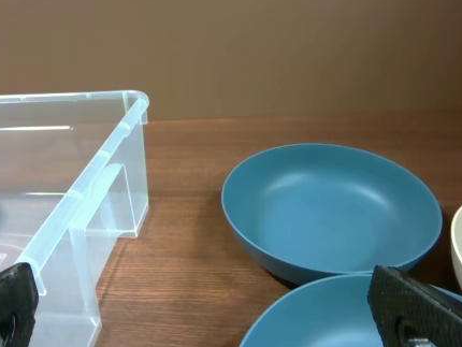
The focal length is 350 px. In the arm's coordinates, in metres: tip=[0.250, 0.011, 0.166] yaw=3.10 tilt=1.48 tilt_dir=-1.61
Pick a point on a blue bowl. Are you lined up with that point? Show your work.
Blue bowl: pixel (333, 213)
Where the gripper would land if lowered straight down: below the picture
Error right in the picture ≈ 0.121 m
Error up in the picture ≈ 0.233 m
Picture right, in the arm's axes = (cos(yaw), sin(yaw)) = (cos(3.10), sin(3.10)) = (-0.999, 0.042)
Picture up, in the arm's axes = (-sin(yaw), cos(yaw)) = (-0.042, -0.999)
Move = error right * picture right + error up * picture up = 0.121 * (-0.999, 0.042) + 0.233 * (-0.042, -0.999) = (-0.131, -0.228) m
Target = tip + move = (0.250, 0.011) + (-0.131, -0.228) = (0.119, -0.217) m
Length of the move = sqrt((-0.131)^2 + (-0.228)^2) = 0.263 m
Lined up (within 0.02 m)? 0.263 >= 0.02, so no
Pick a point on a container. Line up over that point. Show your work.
Container: pixel (44, 149)
Where the gripper would land if lowered straight down: below the picture
Error right in the picture ≈ -0.208 m
Error up in the picture ≈ 0.295 m
Picture right, in the arm's axes = (cos(yaw), sin(yaw)) = (cos(3.10), sin(3.10)) = (-0.999, 0.042)
Picture up, in the arm's axes = (-sin(yaw), cos(yaw)) = (-0.042, -0.999)
Move = error right * picture right + error up * picture up = -0.208 * (-0.999, 0.042) + 0.295 * (-0.042, -0.999) = (0.195, -0.303) m
Target = tip + move = (0.250, 0.011) + (0.195, -0.303) = (0.445, -0.292) m
Length of the move = sqrt(0.195^2 + (-0.303)^2) = 0.360 m
Lined up already (within 0.02 m)? 0.360 >= 0.02, so no
